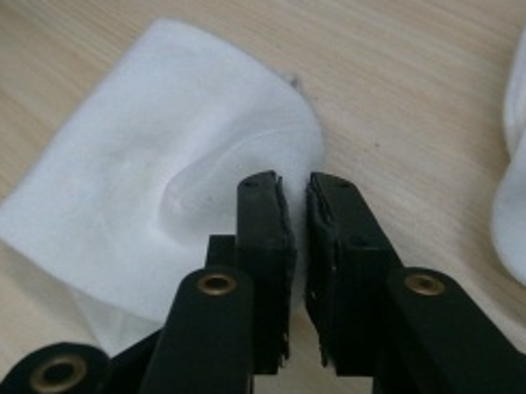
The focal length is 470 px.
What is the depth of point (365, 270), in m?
0.073
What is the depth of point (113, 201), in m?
0.107
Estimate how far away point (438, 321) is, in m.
0.061
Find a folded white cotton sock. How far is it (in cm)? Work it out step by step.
Position in the image: (151, 171)
Edge pixels: (88, 298), (281, 77)
Size in pixels = sqrt((281 - 88)**2 + (298 - 77)**2) = 293 px
True size ~ 6.6 cm
Distance from the camera = focal length * true size / size in pixels = 470 * 6.6 / 293 = 10.6 cm
